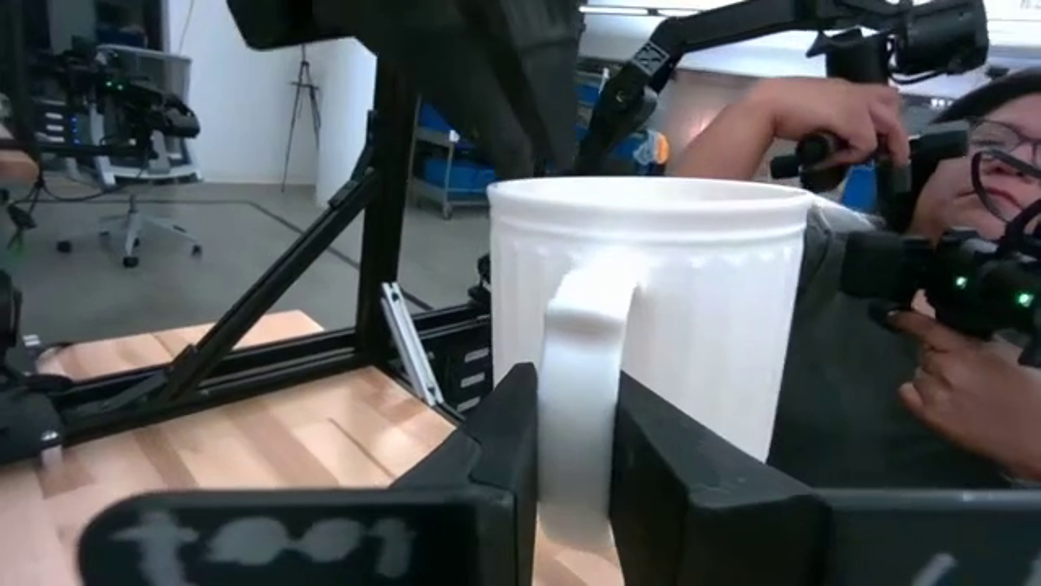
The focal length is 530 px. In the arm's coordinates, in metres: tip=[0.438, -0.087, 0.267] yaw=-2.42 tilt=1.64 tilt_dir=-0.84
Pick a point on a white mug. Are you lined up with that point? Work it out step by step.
White mug: at (644, 262)
Going straight down, the gripper lands at: (572, 389)
Error right in the image: about 0.011 m
Error up in the image: about 0.004 m
Image right, in the arm's axes = (cos(yaw), sin(yaw)) = (cos(-2.42), sin(-2.42)) = (-0.751, -0.661)
Image up, in the arm's axes = (-sin(yaw), cos(yaw)) = (0.661, -0.751)
Move = error right * image right + error up * image up = 0.011 * (-0.751, -0.661) + 0.004 * (0.661, -0.751) = (-0.006, -0.010) m
Goal = tip + move = (0.438, -0.087) + (-0.006, -0.010) = (0.432, -0.097) m
Length of the move = sqrt((-0.006)^2 + (-0.010)^2) = 0.012 m
Lined up (within 0.02 m)? 0.012 < 0.02, so yes
